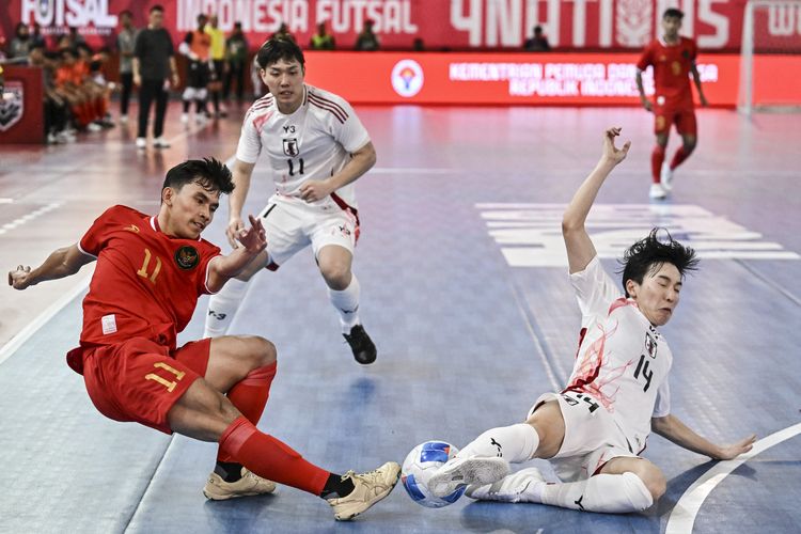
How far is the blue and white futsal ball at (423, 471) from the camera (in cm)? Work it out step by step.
Edges: (432, 440), (432, 508)
Actual span ≈ 27.1 cm
Span in pixels = 508 - 440 = 68 px
Focal length ≈ 1190 px
Distance from the camera = focal length × actual span / span in pixels = 1190 × 27.1 / 68 = 474.2 cm
